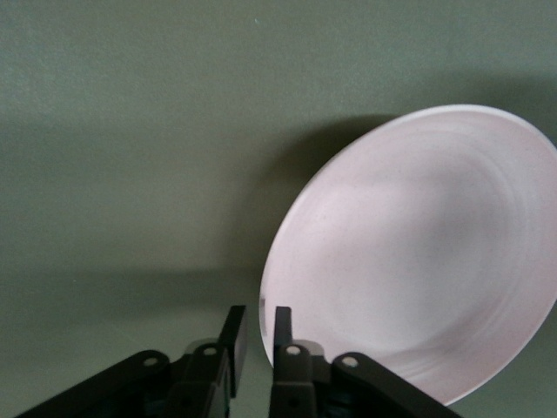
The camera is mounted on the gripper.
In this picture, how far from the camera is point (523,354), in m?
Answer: 0.261 meters.
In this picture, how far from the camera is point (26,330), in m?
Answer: 0.193 meters.
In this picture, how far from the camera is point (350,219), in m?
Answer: 0.189 meters.
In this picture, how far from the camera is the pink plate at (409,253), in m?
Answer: 0.205 meters.
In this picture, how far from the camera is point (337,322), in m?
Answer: 0.206 meters.
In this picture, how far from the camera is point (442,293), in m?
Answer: 0.219 meters.
